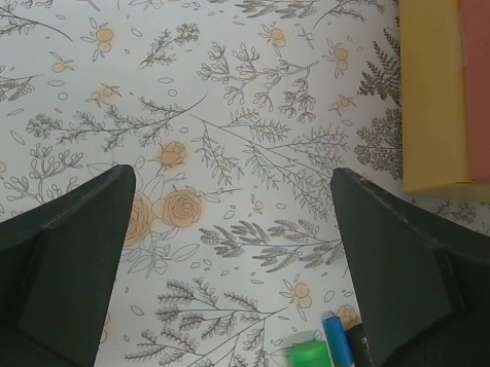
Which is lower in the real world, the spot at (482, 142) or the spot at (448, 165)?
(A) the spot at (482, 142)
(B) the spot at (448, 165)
B

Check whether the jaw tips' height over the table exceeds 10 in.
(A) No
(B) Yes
A

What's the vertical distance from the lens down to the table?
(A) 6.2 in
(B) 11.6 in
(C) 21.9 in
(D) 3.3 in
B

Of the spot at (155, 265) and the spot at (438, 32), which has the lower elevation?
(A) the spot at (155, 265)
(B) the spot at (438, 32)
A

